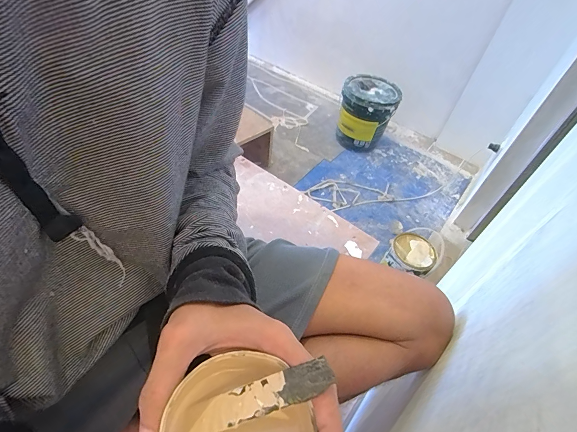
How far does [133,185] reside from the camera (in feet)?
0.834

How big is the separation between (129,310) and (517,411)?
0.318 meters

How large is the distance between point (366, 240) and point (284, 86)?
5.396 ft

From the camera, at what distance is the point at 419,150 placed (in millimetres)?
1742

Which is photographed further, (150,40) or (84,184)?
(84,184)

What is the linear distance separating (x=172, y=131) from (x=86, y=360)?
0.228 meters

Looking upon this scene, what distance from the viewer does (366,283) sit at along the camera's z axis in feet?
1.397

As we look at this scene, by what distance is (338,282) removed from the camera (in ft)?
1.405

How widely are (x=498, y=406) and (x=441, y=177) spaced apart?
1579 mm

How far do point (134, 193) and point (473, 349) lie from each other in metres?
0.367

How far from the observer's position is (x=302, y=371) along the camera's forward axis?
19.1 centimetres

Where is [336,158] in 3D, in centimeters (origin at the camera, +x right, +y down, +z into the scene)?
(24.7, -29.8, 166.0)

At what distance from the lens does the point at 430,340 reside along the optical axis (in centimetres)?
41.6

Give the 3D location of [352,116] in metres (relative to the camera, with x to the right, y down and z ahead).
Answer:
(0.306, -0.473, 1.537)

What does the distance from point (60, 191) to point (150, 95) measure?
0.336ft

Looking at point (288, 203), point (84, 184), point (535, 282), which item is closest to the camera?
point (84, 184)

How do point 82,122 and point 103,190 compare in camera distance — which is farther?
point 103,190

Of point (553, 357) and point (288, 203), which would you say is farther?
point (288, 203)

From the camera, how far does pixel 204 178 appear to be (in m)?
0.352

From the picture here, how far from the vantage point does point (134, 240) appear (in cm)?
28.8

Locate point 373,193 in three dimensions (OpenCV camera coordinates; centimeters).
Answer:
(40.4, -10.5, 153.2)

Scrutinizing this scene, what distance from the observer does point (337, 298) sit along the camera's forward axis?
418 millimetres

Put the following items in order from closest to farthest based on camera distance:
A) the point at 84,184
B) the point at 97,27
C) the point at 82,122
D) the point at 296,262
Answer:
the point at 97,27 → the point at 82,122 → the point at 84,184 → the point at 296,262
